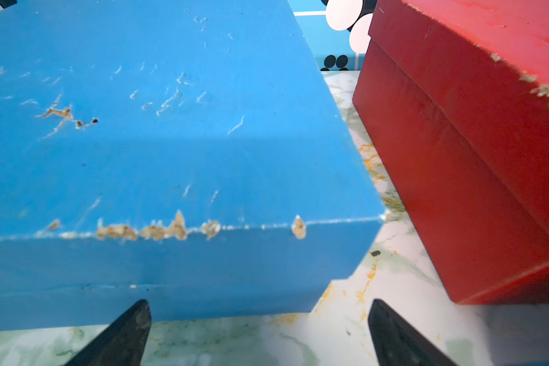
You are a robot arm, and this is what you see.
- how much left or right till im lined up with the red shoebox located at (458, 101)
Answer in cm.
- 13.5 cm to the right
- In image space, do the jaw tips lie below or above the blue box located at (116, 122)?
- below
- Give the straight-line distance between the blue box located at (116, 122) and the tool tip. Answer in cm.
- 9.4 cm
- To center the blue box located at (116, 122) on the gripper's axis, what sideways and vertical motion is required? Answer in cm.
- 5.7 cm to the left, then 6.8 cm up
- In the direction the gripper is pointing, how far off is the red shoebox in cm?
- 9.3 cm
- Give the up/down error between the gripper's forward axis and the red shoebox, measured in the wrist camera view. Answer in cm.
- 6.7 cm up
